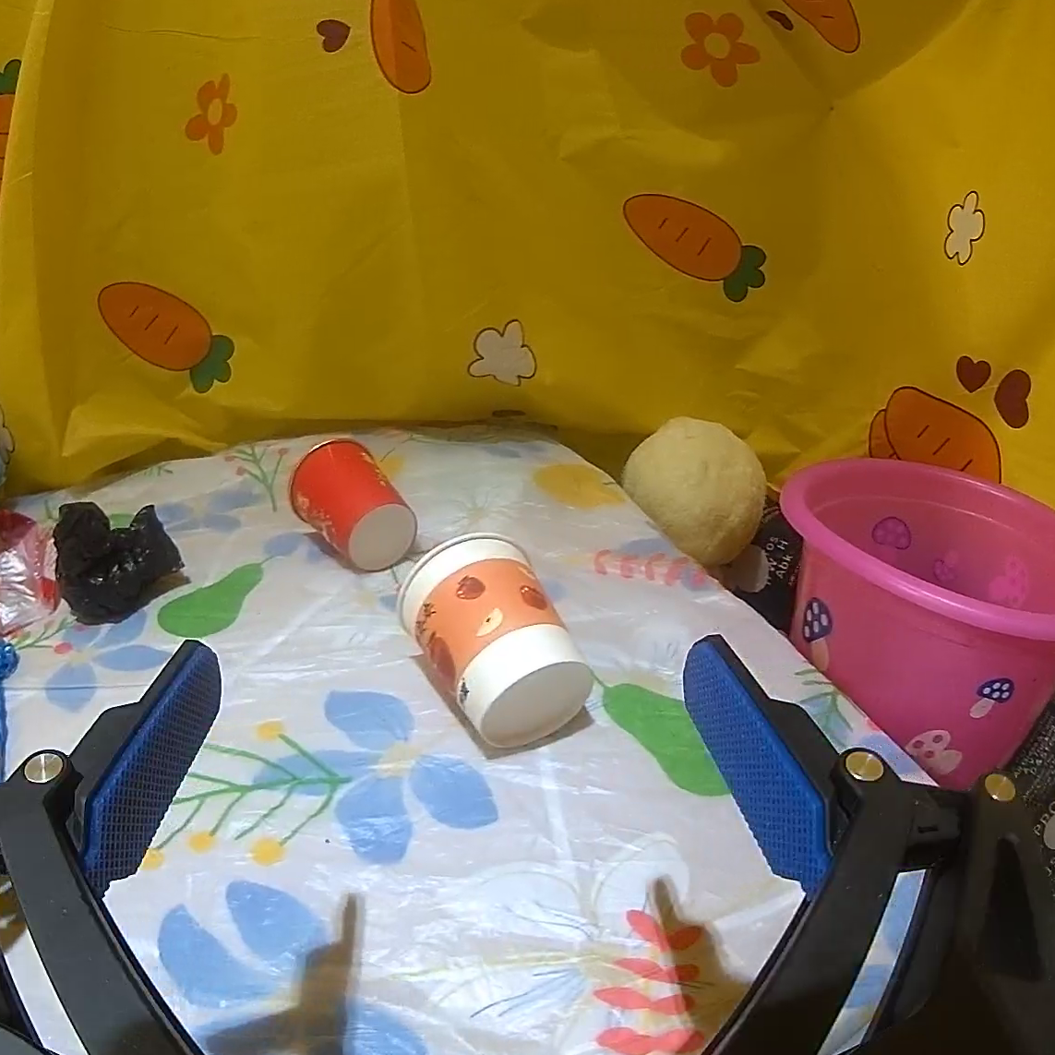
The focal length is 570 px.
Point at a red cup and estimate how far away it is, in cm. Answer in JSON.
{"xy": [342, 494], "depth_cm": 37.4}
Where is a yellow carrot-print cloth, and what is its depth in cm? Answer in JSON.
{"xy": [824, 173], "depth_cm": 45.0}
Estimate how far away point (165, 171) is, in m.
0.462
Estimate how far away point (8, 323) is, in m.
0.404
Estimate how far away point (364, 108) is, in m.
0.379
